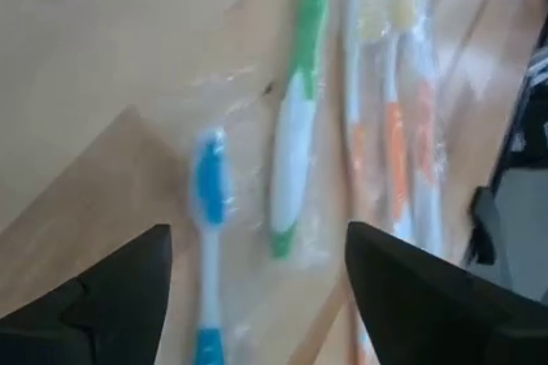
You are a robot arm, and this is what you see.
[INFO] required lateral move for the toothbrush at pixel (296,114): right
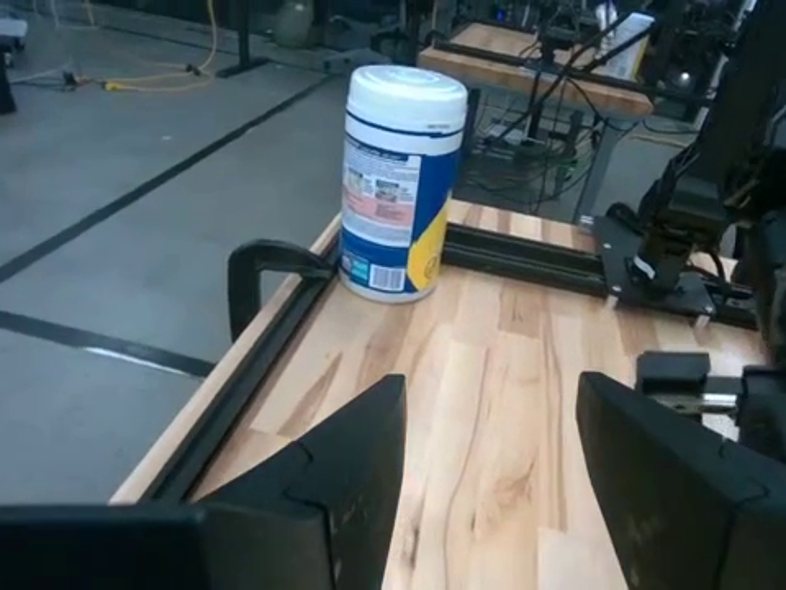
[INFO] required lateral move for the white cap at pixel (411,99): left
